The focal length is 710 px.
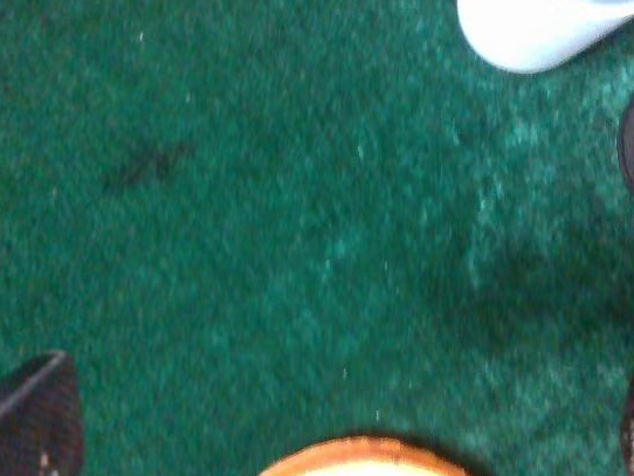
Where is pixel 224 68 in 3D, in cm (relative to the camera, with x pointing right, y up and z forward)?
(-4.6, 8.4, 35.0)

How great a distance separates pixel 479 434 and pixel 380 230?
0.362 ft

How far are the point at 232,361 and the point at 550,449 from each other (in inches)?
6.34

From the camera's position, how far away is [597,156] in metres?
0.35

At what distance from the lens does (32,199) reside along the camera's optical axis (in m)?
0.35

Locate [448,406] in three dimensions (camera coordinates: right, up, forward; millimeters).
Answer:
(64, -82, 352)

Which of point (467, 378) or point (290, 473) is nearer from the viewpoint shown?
point (290, 473)

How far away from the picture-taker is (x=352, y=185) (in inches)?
13.84

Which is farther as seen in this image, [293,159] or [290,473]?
[293,159]

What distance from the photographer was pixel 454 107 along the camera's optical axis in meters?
0.35

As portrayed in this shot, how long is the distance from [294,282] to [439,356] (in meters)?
0.08

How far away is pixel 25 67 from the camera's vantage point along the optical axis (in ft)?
1.15

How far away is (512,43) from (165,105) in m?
0.17

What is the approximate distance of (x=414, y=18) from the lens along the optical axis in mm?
352

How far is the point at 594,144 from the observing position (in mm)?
354

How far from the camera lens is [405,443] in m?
0.35

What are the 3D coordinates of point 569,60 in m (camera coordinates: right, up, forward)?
(0.126, 0.089, 0.354)

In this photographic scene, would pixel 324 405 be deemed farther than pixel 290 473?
Yes

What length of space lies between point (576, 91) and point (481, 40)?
59 millimetres

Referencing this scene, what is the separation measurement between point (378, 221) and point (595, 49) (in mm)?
138

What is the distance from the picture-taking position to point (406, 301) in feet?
1.15
